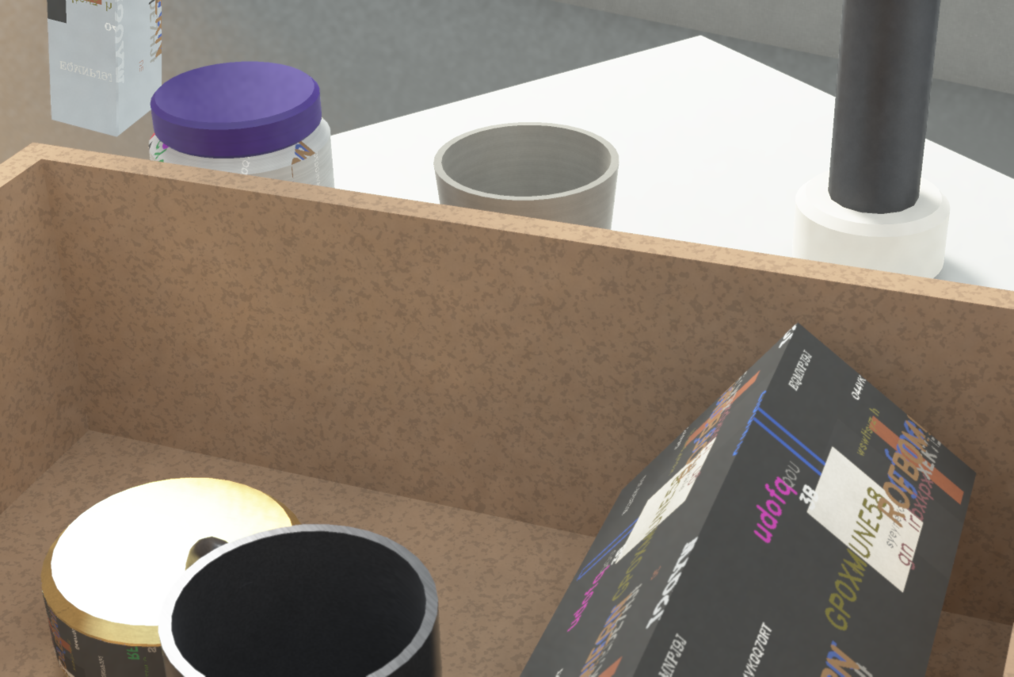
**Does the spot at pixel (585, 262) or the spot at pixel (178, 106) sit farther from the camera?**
the spot at pixel (178, 106)

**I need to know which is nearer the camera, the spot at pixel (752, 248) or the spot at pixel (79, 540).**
the spot at pixel (79, 540)

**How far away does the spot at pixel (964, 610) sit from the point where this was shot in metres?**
0.566 m

